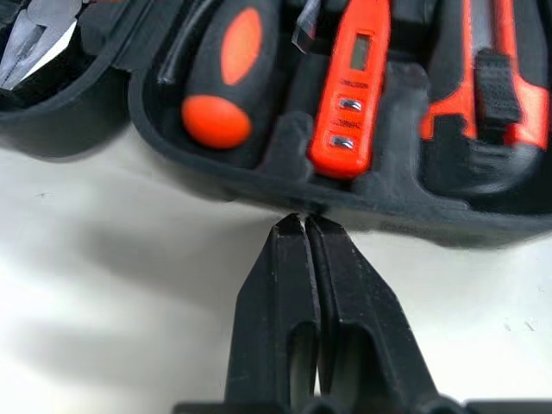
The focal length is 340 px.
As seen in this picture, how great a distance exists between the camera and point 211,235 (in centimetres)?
10.4

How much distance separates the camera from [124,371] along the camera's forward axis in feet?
0.296

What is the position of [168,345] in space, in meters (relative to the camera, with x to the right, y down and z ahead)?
(-0.029, 0.038, 0.093)

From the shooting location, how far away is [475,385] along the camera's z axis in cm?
9.1

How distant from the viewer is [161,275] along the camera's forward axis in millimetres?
99

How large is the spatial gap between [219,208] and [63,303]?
0.052m

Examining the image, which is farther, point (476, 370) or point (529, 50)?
point (529, 50)

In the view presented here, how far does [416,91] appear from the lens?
107 mm

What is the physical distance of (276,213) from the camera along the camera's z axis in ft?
0.354

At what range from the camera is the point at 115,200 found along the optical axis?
0.109 meters

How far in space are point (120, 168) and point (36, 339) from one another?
5.6cm

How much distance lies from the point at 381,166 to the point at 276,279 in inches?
1.86

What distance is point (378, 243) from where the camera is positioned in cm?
10.8

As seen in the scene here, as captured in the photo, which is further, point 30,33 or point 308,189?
point 30,33

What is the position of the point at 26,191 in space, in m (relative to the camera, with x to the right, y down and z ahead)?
(-0.081, -0.006, 0.110)

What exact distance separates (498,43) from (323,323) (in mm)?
117

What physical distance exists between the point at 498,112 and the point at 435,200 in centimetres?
3.9

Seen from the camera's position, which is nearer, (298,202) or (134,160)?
(298,202)

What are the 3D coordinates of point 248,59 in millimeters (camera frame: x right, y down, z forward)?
(-8, -45, 104)

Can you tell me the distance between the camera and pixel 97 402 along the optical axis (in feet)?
0.289

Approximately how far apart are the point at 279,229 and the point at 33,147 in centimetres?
8.6
